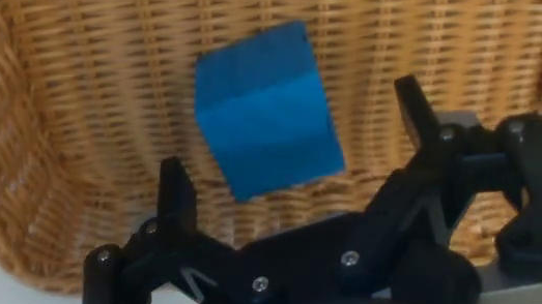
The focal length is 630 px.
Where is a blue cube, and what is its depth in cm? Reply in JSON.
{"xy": [262, 111], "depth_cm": 24.2}
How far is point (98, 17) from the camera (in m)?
0.273
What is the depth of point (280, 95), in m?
0.237
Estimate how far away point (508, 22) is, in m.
0.274
